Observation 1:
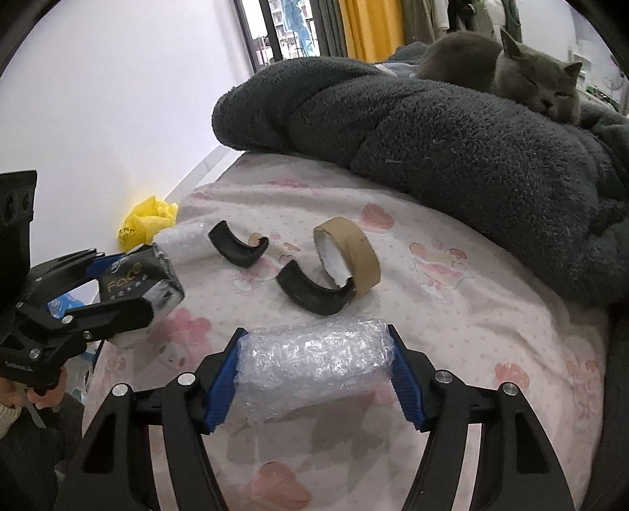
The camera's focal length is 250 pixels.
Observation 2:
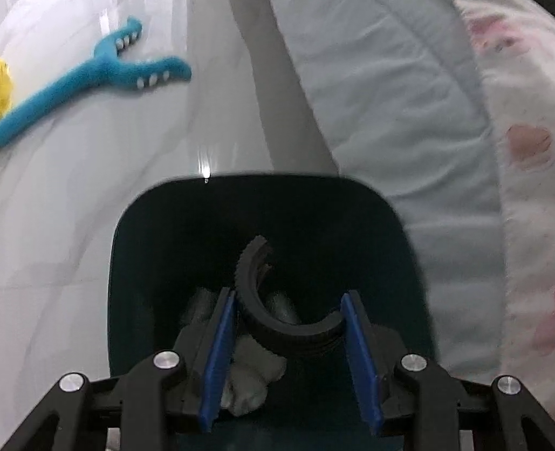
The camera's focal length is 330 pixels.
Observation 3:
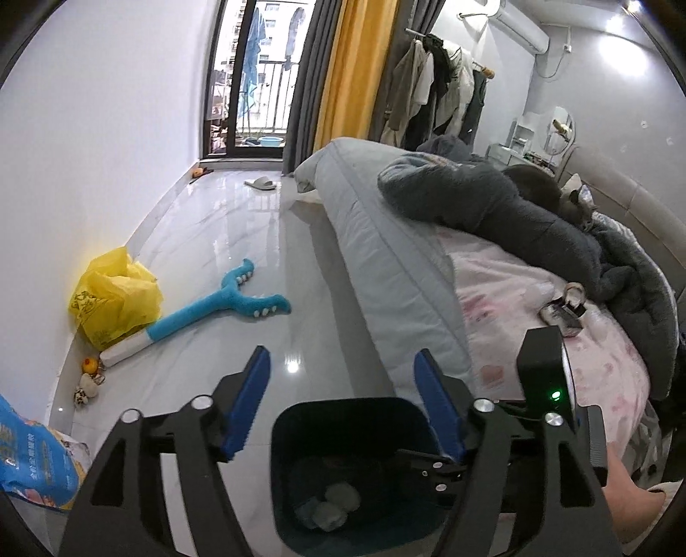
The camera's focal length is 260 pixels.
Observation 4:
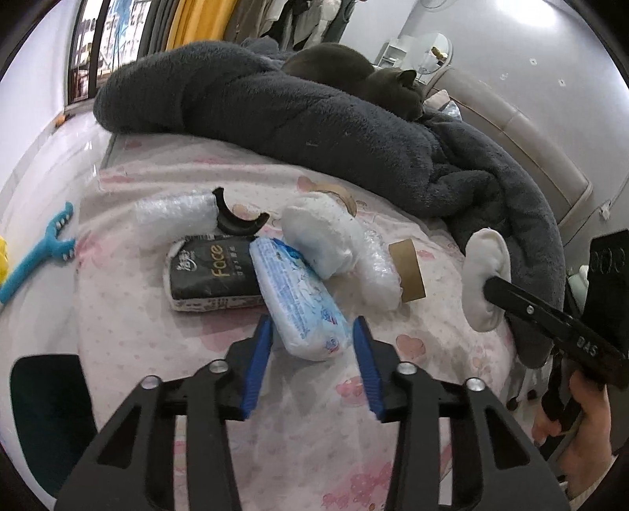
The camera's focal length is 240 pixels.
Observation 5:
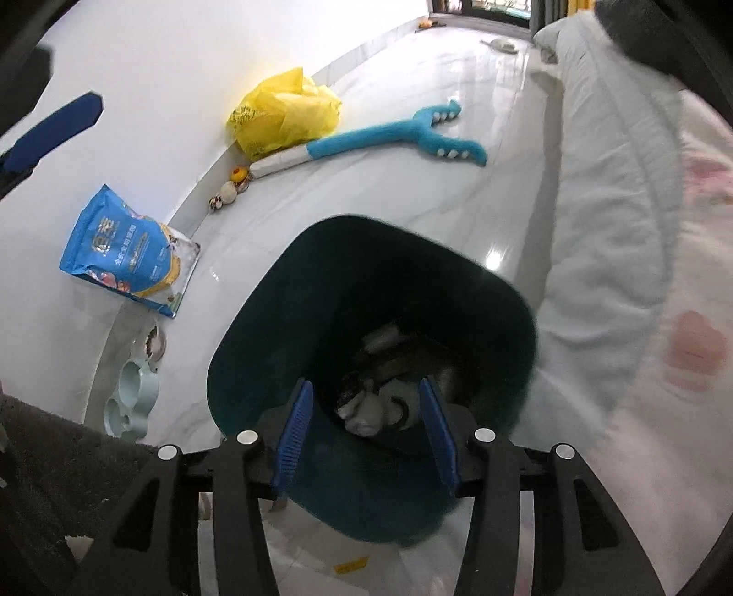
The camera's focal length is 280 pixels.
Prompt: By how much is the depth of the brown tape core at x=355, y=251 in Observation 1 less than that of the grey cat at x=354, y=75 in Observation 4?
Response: 20 cm.

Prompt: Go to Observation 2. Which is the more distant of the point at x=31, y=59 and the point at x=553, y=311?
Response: The point at x=31, y=59.

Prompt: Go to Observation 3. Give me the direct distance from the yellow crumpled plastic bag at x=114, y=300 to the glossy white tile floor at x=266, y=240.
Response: 71 cm.

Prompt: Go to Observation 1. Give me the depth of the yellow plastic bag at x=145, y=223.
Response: 87 cm.

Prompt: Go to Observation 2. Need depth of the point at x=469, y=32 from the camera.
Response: 18 cm.

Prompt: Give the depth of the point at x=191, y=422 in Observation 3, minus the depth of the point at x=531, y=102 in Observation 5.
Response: -58 cm.

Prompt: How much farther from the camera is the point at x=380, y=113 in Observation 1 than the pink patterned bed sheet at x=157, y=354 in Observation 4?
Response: 10 cm.

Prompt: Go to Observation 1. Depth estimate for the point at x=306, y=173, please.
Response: 29 cm.

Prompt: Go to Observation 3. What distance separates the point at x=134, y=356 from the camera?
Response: 56 cm.

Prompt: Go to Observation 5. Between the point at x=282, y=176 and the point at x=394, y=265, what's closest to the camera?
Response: The point at x=394, y=265.

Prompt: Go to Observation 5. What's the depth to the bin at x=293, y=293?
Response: 26 cm.

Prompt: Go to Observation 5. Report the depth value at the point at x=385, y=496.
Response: 22 cm.

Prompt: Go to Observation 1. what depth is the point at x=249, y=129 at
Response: 30 cm.

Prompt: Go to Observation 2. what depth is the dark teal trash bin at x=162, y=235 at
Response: 26 cm.

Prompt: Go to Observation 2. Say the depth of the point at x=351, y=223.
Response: 29 cm.

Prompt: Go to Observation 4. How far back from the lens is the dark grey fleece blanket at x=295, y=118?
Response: 27 cm.

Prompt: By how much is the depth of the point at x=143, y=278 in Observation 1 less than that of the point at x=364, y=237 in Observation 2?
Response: 16 cm.

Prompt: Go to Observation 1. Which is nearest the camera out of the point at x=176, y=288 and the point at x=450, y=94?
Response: The point at x=176, y=288.

